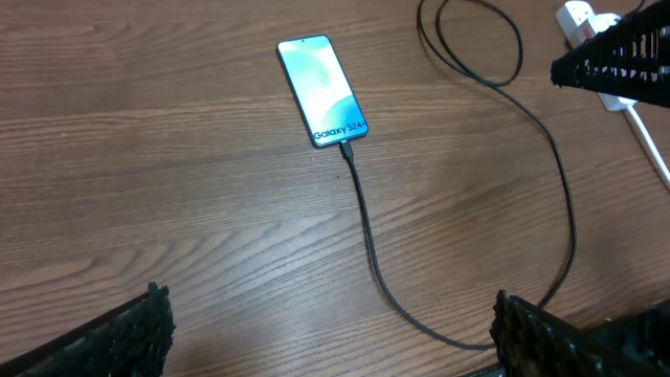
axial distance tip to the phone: 14.4 inches
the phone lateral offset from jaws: 0.3 inches left
